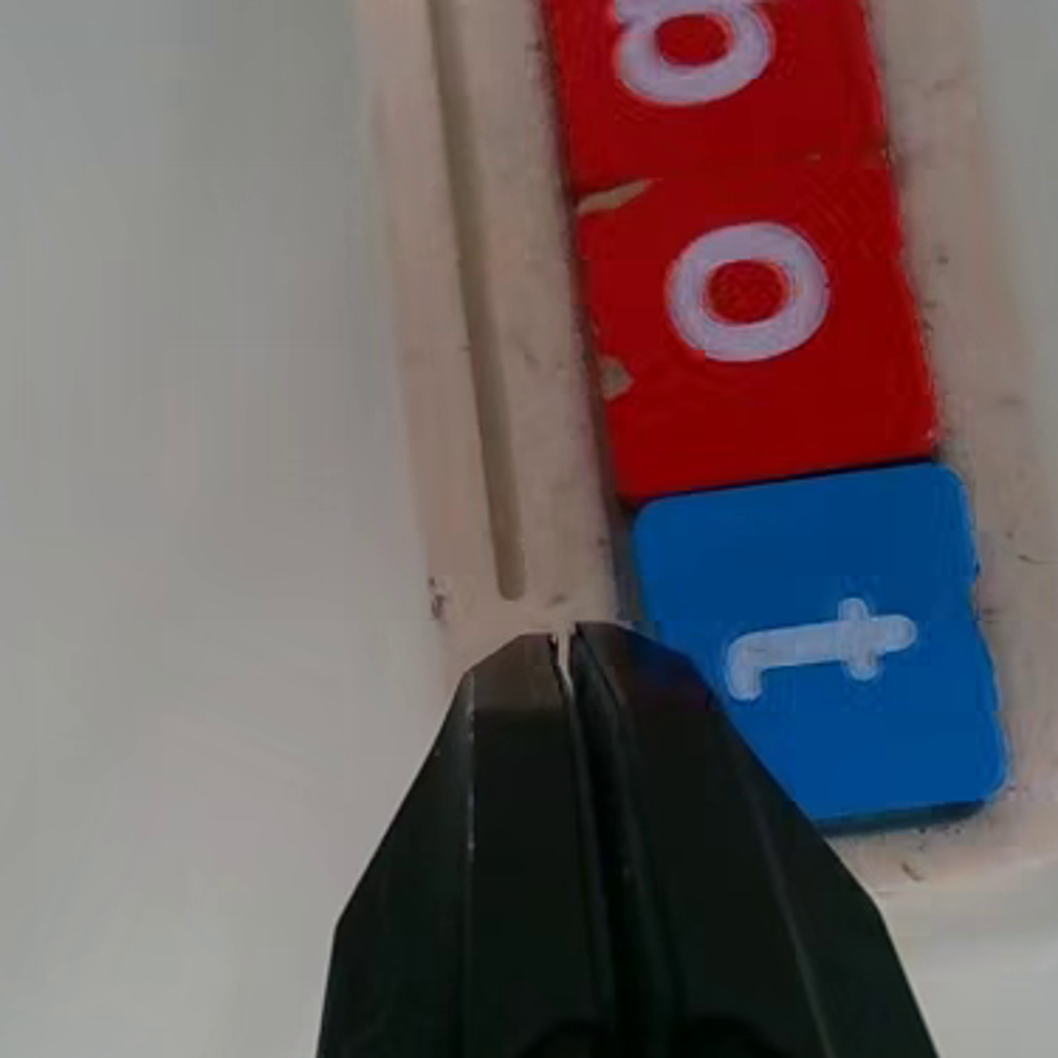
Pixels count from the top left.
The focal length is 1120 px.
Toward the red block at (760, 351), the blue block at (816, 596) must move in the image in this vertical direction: up.
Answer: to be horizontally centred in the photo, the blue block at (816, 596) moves left.
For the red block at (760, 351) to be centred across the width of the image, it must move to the left.
